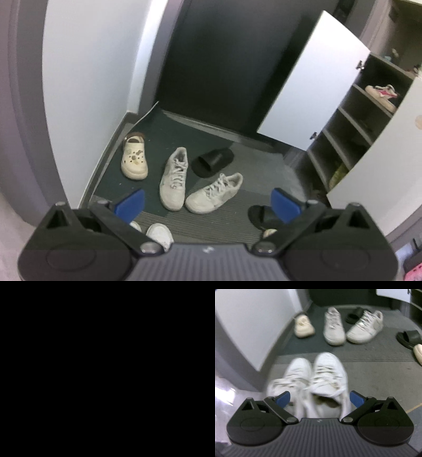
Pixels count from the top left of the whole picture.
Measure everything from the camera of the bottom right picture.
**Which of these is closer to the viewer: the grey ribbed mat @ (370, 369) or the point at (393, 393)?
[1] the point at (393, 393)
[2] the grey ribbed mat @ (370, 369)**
1

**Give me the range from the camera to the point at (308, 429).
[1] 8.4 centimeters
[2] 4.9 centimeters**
2

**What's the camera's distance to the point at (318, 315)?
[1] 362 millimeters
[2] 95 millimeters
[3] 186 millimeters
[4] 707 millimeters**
4

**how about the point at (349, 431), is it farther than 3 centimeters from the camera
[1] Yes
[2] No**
1

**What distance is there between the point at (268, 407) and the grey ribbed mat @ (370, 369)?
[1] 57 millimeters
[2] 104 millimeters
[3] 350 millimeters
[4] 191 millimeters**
3

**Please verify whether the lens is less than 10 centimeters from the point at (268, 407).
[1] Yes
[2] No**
1

